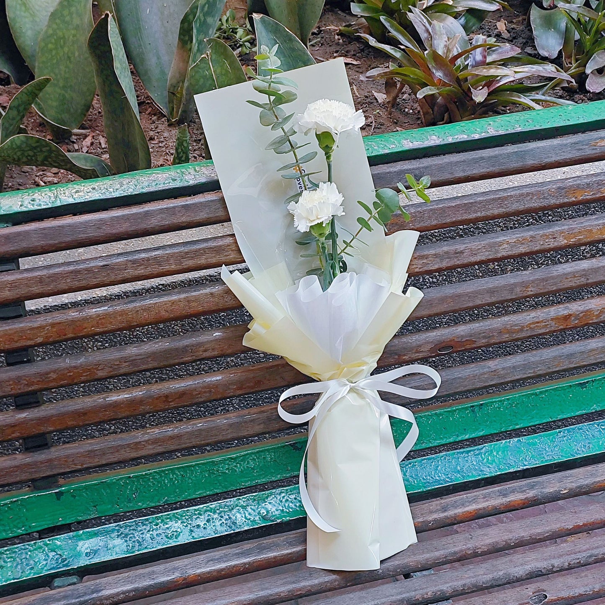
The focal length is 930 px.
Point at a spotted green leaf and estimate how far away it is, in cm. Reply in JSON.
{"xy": [117, 99], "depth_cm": 108.7}
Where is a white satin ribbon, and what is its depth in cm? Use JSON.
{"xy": [372, 397], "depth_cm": 98.1}
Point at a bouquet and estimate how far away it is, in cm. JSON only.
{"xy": [323, 293], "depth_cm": 92.2}
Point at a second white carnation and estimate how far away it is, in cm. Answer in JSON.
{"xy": [331, 117], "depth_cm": 91.6}
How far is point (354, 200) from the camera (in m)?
1.017
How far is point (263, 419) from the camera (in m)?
1.057
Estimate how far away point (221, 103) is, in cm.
99.1
